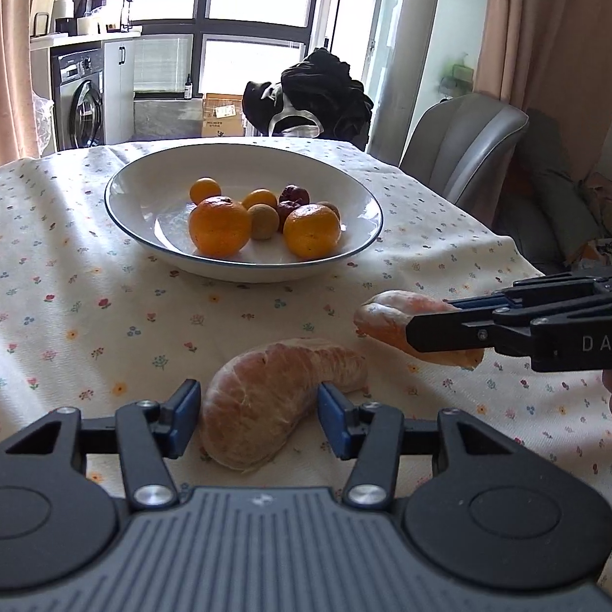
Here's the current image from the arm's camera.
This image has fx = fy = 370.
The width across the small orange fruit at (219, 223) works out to 40 millimetres.
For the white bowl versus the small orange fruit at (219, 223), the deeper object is the white bowl.
